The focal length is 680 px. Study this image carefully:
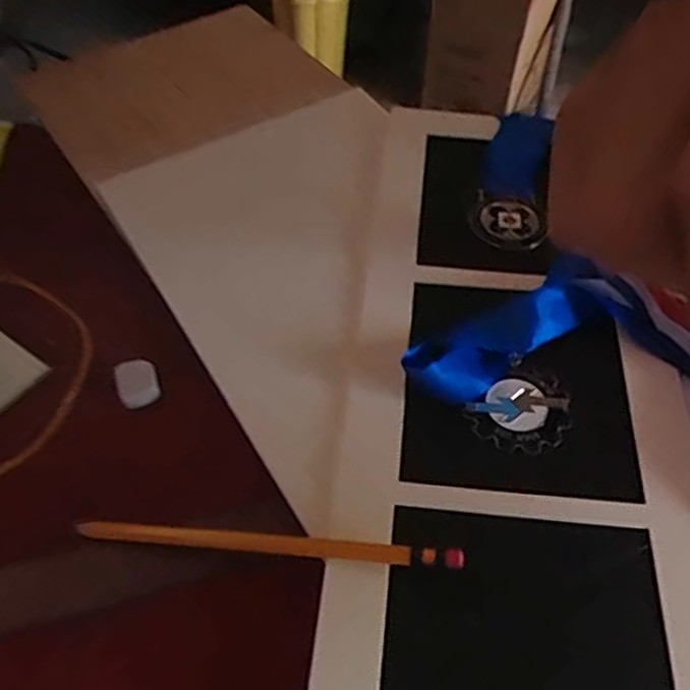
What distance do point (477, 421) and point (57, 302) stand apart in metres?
0.23

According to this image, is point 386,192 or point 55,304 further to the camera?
point 386,192

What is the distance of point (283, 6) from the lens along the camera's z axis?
5.066 ft

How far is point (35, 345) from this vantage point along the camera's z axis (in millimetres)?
350

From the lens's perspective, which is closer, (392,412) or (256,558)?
(256,558)

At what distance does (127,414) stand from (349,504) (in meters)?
0.12

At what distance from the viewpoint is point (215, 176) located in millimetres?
386

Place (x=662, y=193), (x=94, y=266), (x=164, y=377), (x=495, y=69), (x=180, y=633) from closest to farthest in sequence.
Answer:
(x=662, y=193) < (x=180, y=633) < (x=164, y=377) < (x=94, y=266) < (x=495, y=69)

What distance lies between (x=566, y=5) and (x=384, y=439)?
149.7 cm

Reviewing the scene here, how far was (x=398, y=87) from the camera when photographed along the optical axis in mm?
1825

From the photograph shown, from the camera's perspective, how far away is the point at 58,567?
0.28 metres

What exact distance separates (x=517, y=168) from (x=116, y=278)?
0.806 feet

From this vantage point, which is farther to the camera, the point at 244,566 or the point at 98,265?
the point at 98,265

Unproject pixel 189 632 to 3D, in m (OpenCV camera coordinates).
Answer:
(-0.057, 0.106, 0.249)

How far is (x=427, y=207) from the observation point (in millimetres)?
400

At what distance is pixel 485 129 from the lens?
1.442ft

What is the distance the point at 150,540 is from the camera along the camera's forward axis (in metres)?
0.28

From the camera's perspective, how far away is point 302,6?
149.3 centimetres

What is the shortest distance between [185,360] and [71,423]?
62 millimetres

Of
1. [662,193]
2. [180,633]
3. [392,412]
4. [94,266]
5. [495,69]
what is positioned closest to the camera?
[662,193]

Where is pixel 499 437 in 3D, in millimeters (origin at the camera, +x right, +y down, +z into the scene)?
(69, 41, 301)

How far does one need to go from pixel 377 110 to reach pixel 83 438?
28.1 centimetres

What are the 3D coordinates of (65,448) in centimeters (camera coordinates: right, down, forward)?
(-13.2, 4.9, 32.0)
